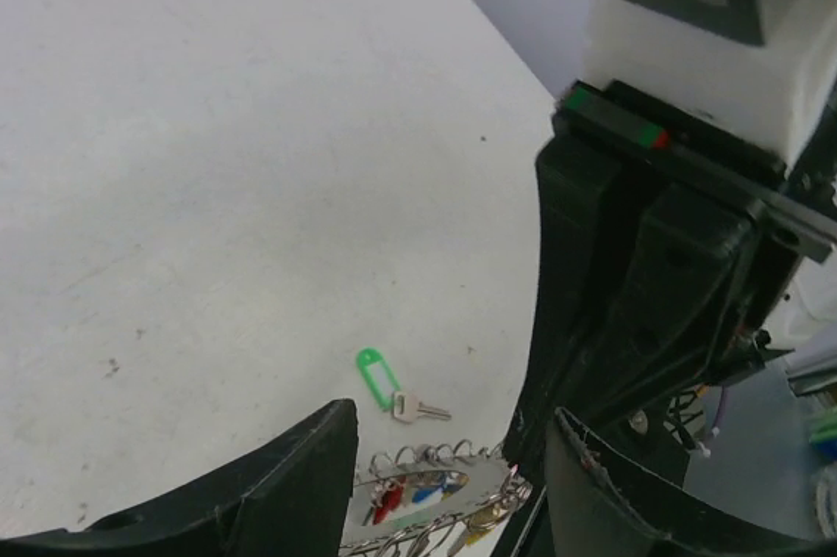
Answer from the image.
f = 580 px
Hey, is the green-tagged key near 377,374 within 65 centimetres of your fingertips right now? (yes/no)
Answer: yes
